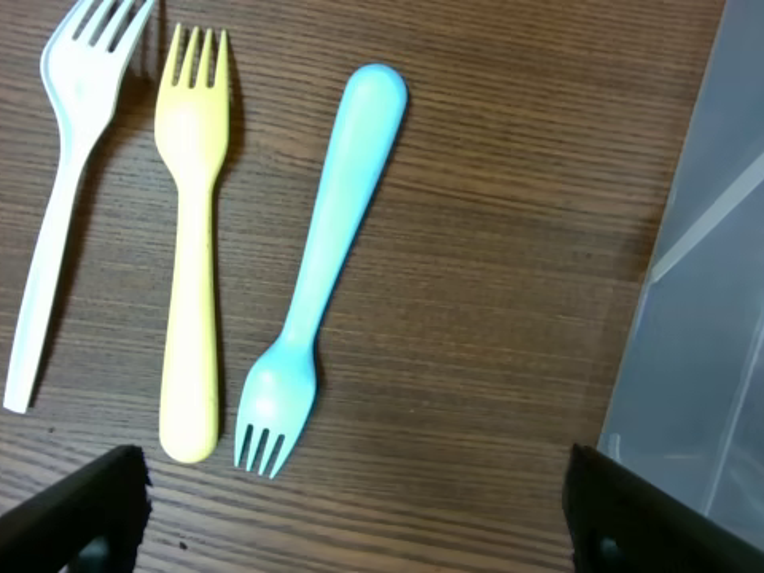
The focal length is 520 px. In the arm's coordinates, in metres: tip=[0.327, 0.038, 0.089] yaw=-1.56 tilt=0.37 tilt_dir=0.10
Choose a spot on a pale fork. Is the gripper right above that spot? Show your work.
Pale fork: at (193, 116)
Spot straight below the gripper: (365, 354)
Offset right in the picture: about -0.060 m
Offset up in the picture: about 0.086 m
Picture right, in the arm's axes = (cos(yaw), sin(yaw)) = (cos(-1.56), sin(-1.56)) = (0.011, -1.000)
Picture up, in the arm's axes = (-sin(yaw), cos(yaw)) = (1.000, 0.011)
Move = offset right * picture right + offset up * picture up = -0.060 * (0.011, -1.000) + 0.086 * (1.000, 0.011) = (0.085, 0.061) m
Target = tip + move = (0.327, 0.038) + (0.085, 0.061) = (0.412, 0.099) m
Length of the move = sqrt(0.085^2 + 0.061^2) = 0.105 m
Lined up (within 0.02 m)? 0.105 >= 0.02, so no
